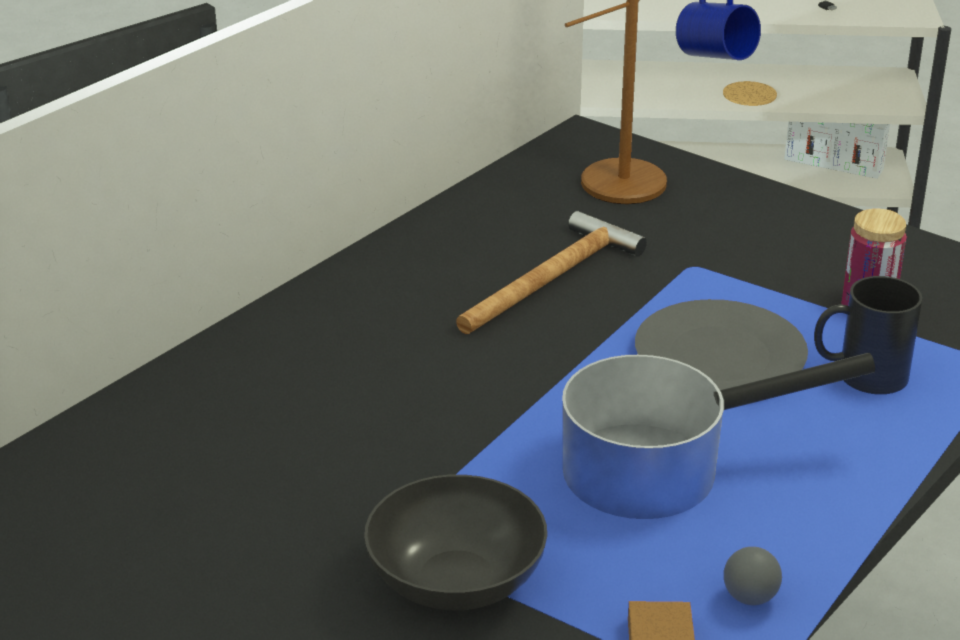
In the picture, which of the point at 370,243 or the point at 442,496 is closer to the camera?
the point at 442,496

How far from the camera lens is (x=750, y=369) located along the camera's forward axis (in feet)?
6.455

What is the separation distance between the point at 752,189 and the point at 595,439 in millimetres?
766

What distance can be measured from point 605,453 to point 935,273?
67.6 cm

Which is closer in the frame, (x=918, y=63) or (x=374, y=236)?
(x=374, y=236)

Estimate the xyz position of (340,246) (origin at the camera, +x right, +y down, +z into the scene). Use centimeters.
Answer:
(-18.5, -9.8, 221.3)

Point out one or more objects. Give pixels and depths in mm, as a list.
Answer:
- plate [724, 340]: 2020 mm
- ball [752, 575]: 1596 mm

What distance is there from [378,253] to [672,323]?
0.418m

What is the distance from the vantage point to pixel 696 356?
6.533ft

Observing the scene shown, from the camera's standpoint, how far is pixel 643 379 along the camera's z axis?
1.844 m

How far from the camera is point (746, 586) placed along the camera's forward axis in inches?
62.93

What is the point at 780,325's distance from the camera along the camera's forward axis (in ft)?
6.661

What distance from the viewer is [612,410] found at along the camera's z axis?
1861 mm

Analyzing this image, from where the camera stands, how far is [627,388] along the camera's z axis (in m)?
1.850

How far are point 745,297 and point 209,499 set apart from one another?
29.27 inches

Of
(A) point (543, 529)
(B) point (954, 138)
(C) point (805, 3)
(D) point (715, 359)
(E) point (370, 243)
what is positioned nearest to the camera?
(A) point (543, 529)

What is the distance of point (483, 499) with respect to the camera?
171.0 centimetres

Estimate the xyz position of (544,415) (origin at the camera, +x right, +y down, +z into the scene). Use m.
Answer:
(0.074, 0.109, 1.898)
